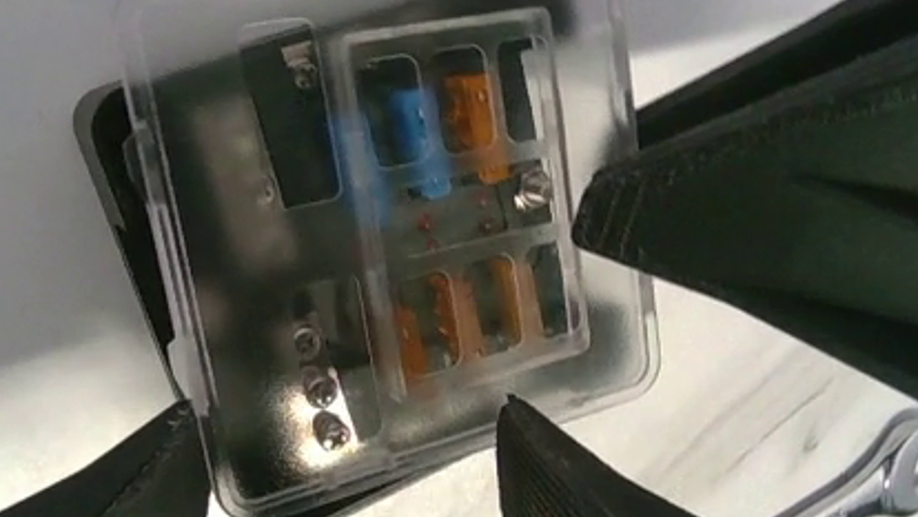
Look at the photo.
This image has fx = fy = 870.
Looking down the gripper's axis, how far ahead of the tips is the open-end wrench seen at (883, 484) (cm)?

5 cm.

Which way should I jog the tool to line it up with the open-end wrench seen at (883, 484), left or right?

Right.

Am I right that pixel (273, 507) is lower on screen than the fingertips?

Yes.

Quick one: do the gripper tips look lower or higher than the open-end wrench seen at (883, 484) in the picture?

Higher.

